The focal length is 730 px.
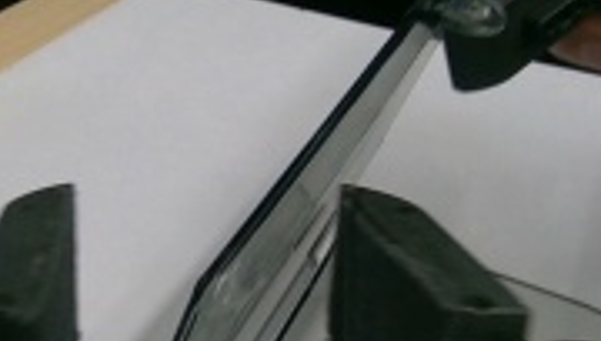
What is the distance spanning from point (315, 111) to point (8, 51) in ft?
0.787

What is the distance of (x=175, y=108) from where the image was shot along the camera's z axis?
0.430 meters

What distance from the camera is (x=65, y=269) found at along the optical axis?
0.276ft

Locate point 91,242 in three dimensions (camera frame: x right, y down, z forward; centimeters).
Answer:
(-9.6, 3.3, 32.4)

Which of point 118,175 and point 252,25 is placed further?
point 252,25

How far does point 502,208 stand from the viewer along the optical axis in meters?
0.392

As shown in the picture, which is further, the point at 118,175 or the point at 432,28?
the point at 118,175

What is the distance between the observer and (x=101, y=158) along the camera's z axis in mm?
380

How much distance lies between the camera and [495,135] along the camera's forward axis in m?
0.451

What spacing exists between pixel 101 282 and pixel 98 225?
40 millimetres

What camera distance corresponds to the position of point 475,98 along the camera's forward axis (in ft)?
1.597

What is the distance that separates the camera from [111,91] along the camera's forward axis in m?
0.438

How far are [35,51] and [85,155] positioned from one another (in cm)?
13.2

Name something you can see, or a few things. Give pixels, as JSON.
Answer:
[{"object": "lid", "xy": [305, 198]}]

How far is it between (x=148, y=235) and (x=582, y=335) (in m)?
0.179

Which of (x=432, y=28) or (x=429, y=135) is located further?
(x=429, y=135)

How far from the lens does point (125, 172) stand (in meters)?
0.373

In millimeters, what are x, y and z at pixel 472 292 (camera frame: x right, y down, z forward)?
(17, 12, 79)
